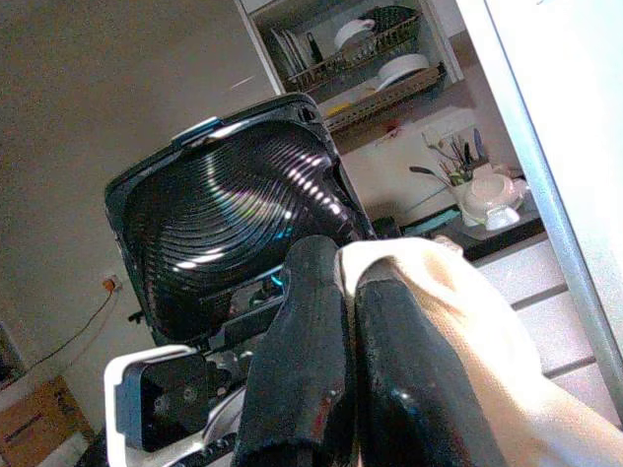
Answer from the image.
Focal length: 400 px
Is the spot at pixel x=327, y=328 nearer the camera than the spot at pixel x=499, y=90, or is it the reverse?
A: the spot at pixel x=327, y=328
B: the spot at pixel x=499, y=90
A: the spot at pixel x=327, y=328

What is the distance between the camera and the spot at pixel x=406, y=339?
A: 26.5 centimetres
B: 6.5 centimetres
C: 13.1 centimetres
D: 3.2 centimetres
B: 6.5 centimetres

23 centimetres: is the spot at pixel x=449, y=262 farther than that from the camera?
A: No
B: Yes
A: No

